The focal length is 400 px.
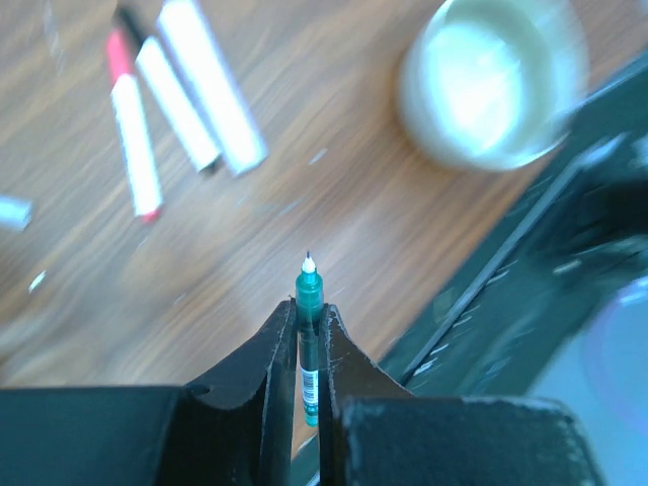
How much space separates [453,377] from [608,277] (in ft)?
0.706

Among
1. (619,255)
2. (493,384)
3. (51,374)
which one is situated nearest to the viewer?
(51,374)

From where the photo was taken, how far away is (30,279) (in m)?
0.254

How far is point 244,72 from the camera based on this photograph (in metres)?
0.298

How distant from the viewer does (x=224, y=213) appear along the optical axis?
0.295m

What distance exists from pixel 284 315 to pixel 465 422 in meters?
0.098

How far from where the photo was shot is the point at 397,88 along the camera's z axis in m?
0.342

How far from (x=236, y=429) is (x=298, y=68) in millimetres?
312

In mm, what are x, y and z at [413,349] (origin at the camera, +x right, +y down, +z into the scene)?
(75, 93, 354)

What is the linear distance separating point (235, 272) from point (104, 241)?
91 mm

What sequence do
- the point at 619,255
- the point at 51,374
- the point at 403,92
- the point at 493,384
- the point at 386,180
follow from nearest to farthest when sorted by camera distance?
the point at 51,374 → the point at 403,92 → the point at 386,180 → the point at 493,384 → the point at 619,255

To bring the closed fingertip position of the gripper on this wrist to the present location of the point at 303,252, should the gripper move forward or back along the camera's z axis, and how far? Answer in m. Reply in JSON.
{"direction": "forward", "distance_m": 0.169}

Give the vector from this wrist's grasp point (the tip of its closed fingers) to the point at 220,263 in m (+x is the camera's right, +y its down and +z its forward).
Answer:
(-0.074, -0.011, 0.147)

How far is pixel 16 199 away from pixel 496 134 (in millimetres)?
384

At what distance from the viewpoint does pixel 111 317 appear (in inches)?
10.66

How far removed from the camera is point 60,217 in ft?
0.850

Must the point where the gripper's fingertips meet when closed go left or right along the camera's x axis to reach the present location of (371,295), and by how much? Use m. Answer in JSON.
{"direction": "right", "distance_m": 0.043}

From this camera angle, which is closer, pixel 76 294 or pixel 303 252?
pixel 76 294

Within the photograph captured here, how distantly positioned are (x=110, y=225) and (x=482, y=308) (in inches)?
12.77

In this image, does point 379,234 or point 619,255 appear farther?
point 619,255

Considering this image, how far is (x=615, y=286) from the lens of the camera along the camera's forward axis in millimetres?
430

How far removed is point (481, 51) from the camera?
1.171 ft

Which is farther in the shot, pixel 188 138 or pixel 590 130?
pixel 590 130

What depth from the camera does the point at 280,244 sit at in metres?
0.310

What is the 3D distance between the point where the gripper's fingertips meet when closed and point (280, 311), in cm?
2.0

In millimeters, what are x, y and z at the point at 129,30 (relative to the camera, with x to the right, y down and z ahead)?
(-137, -147, 266)

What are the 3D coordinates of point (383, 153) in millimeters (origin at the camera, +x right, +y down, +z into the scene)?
(45, -80, 339)
